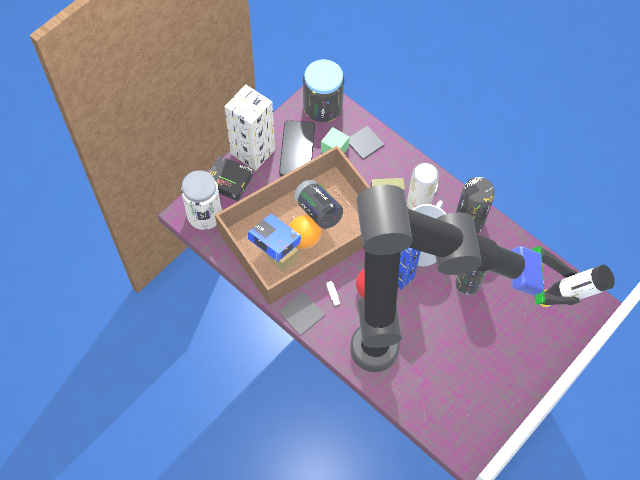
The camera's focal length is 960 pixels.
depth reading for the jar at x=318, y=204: 1.92 m
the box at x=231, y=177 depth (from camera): 2.05 m
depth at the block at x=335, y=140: 2.07 m
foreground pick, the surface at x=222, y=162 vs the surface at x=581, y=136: the surface at x=222, y=162
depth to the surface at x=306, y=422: 2.61 m
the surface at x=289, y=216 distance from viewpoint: 2.03 m
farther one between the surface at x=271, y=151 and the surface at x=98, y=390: the surface at x=98, y=390
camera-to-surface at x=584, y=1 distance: 3.27 m
